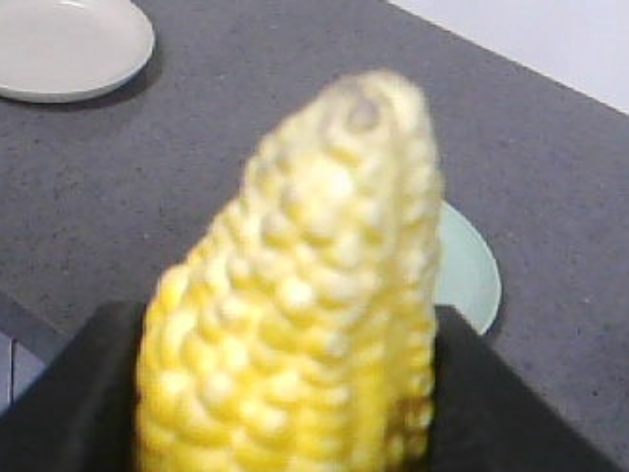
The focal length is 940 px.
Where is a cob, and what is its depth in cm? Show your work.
Location: (287, 356)
Opposite edges: (144, 337), (429, 366)
Span in the image = √((429 − 144)² + (366 − 337)²) = 286 px
Actual span ≈ 3.2 cm
Distance from the camera = focal length × actual span ÷ span in the image = 940 × 3.2 ÷ 286 = 10.5 cm
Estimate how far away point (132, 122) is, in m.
0.837
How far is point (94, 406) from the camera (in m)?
0.094
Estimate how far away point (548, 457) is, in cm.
8.6
